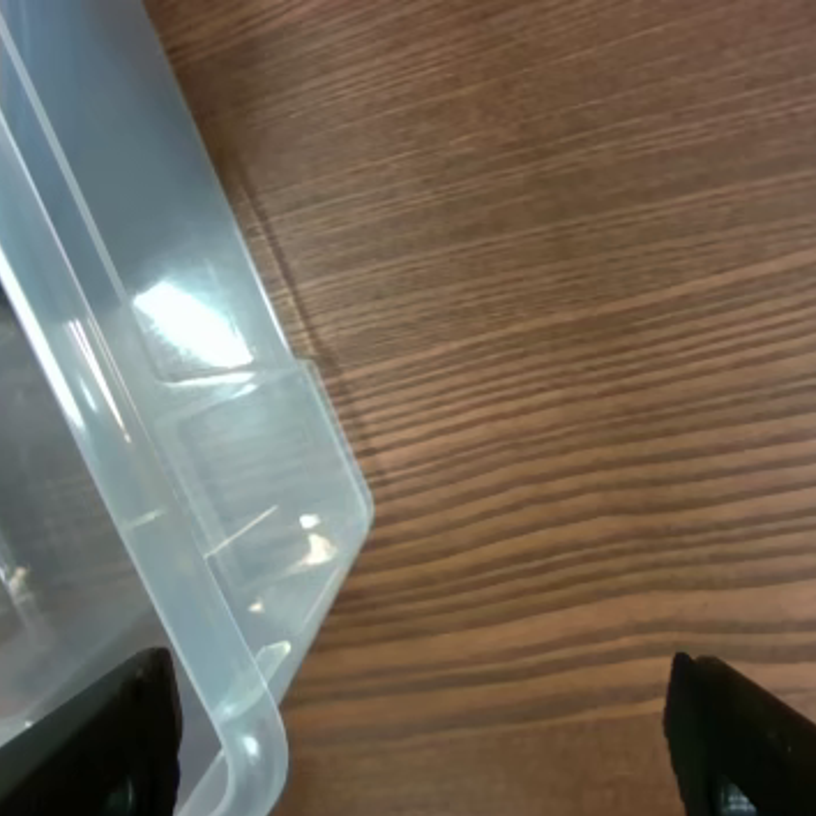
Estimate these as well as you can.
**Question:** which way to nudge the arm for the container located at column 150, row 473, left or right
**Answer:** Left

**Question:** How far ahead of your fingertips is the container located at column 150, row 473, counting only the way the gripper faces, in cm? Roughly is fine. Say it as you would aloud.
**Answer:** Five centimetres

